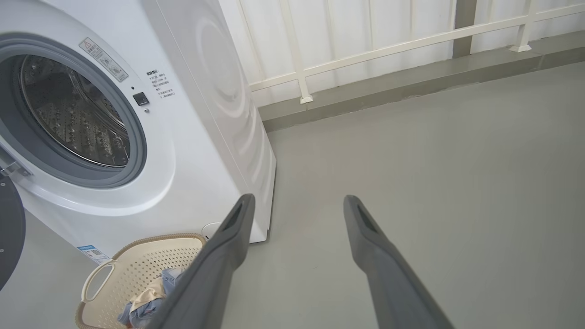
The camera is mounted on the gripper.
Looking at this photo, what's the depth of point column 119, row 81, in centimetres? Around 38.9 centimetres.
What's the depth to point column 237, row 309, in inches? Around 20.0 inches.
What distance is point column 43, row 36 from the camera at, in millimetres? Around 345 millimetres.
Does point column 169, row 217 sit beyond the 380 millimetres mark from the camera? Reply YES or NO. YES.
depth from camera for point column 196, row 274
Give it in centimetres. Around 6.3 centimetres.
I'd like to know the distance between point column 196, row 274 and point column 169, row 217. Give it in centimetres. Around 58.4 centimetres.
